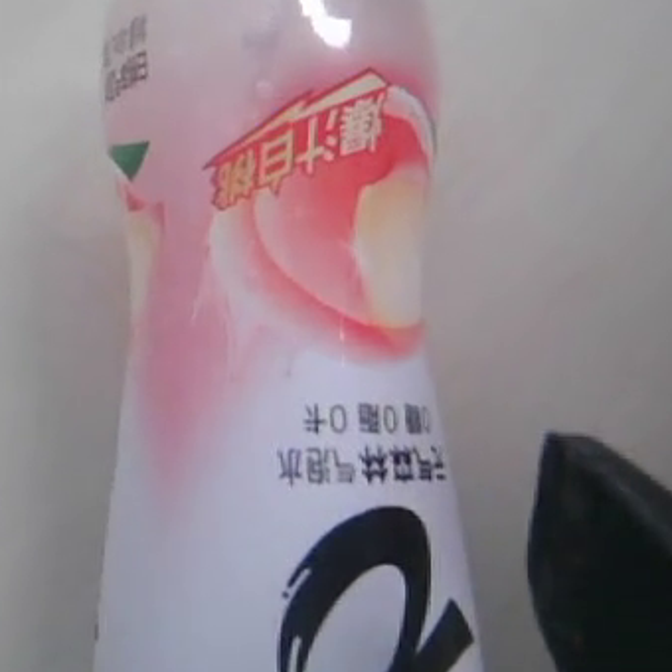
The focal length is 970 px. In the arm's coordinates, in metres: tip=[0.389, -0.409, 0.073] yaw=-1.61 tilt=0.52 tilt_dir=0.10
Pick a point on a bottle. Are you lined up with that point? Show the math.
Bottle: pixel (289, 615)
Spot straight below the gripper: (261, 480)
Gap right in the picture ≈ 0.004 m
Gap up in the picture ≈ -0.019 m
Picture right, in the arm's axes = (cos(yaw), sin(yaw)) = (cos(-1.61), sin(-1.61)) = (-0.039, -0.999)
Picture up, in the arm's axes = (-sin(yaw), cos(yaw)) = (0.999, -0.039)
Move = gap right × picture right + gap up × picture up = 0.004 × (-0.039, -0.999) + (-0.019) × (0.999, -0.039) = (-0.019, -0.003) m
Goal = tip + move = (0.389, -0.409) + (-0.019, -0.003) = (0.370, -0.412) m
Length of the move = √((-0.019)² + (-0.003)²) = 0.019 m
Lined up (within 0.02 m)? 0.019 < 0.02, so yes
